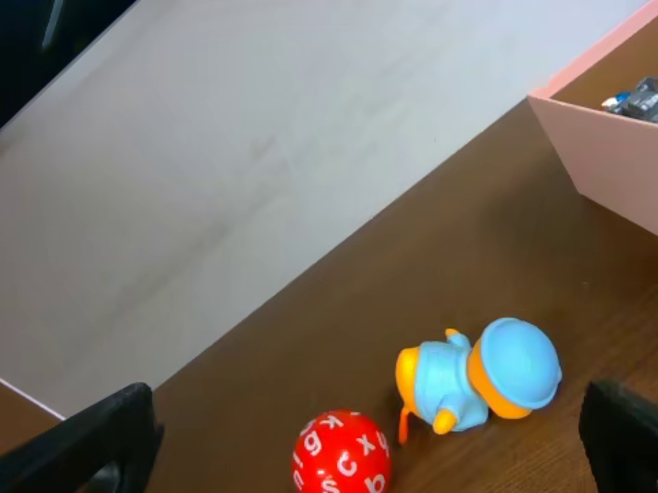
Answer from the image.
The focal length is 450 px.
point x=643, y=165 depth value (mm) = 238
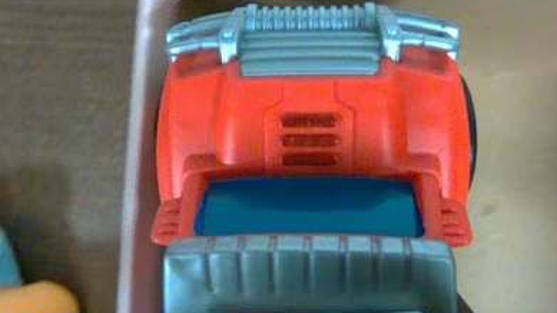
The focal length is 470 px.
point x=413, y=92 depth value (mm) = 85
